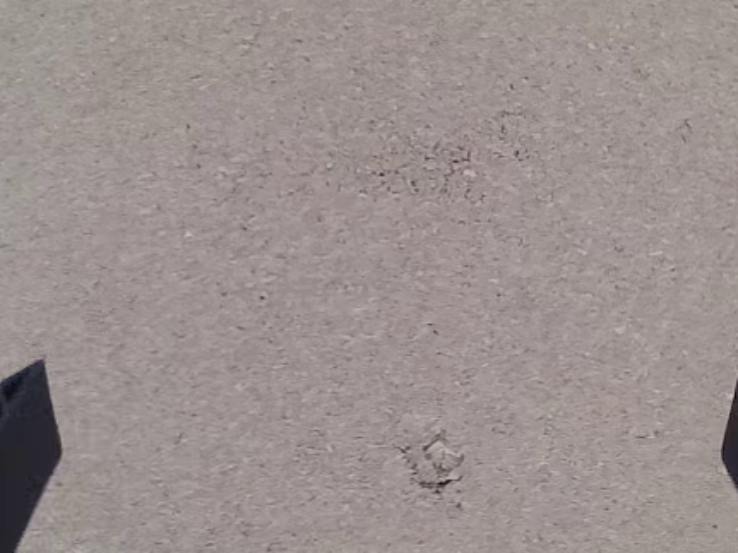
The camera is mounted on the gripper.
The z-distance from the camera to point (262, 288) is 22.8 cm.
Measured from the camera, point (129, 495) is 22.6 cm away.
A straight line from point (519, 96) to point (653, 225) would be 4.5 cm long.
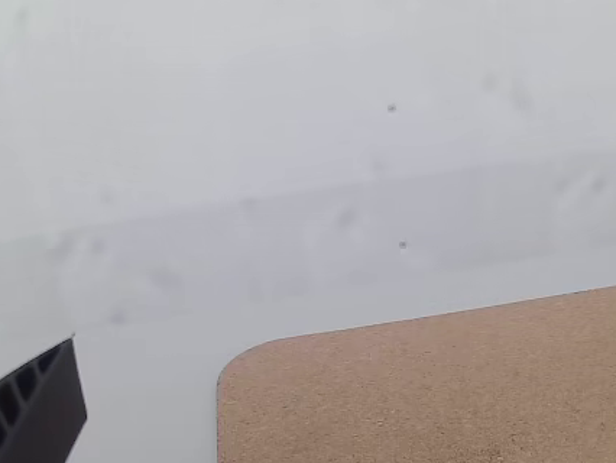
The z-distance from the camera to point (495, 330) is 44.3 cm.
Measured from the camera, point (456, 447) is 36.9 cm away.
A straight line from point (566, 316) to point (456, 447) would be 12.4 cm long.
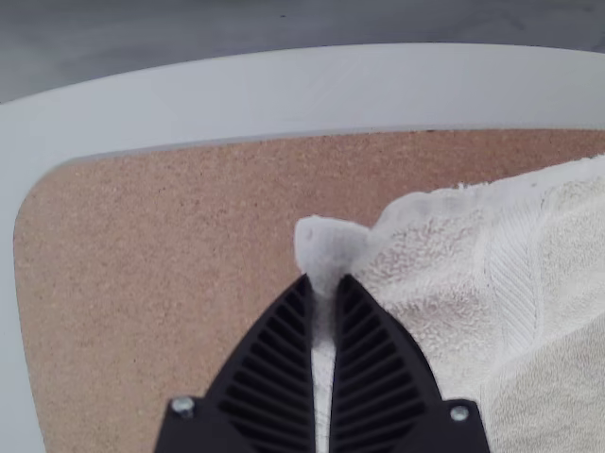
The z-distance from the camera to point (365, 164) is 24.0 cm.
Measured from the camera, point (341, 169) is 23.9 cm away.
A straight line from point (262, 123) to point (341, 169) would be 4.4 cm long.
